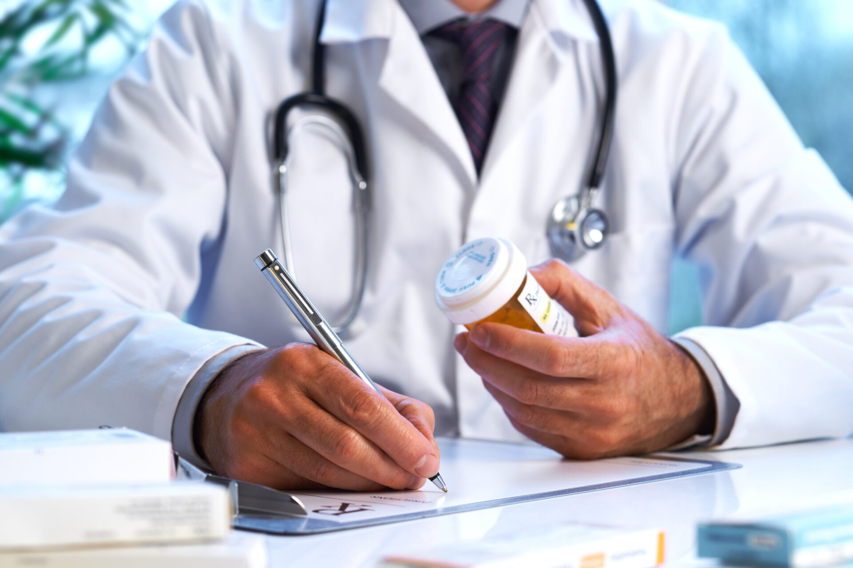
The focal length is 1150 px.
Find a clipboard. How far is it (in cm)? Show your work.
Position in the image: (475, 485)
Edge pixels: (233, 523), (738, 465)
Apparent span = sqrt((738 - 233)^2 + (523 - 465)^2) = 508 px
Physical span ≈ 25.7 cm
Distance = focal length * physical span / apparent span = 1150 * 25.7 / 508 = 58.2 cm
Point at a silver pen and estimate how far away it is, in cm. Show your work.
Position in the image: (315, 324)
Edge pixels: (260, 254), (446, 491)
Apparent span = sqrt((446 - 260)^2 + (491 - 254)^2) = 301 px
Physical span ≈ 14.6 cm
Distance = focal length * physical span / apparent span = 1150 * 14.6 / 301 = 55.8 cm
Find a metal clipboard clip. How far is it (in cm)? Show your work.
Position in the image: (245, 493)
Edge pixels: (175, 467), (306, 515)
Apparent span = sqrt((306 - 175)^2 + (515 - 467)^2) = 140 px
Physical span ≈ 6.2 cm
Distance = focal length * physical span / apparent span = 1150 * 6.2 / 140 = 50.9 cm
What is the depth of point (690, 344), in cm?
70.7
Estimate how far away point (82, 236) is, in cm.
82.6
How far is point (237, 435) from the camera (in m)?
0.57
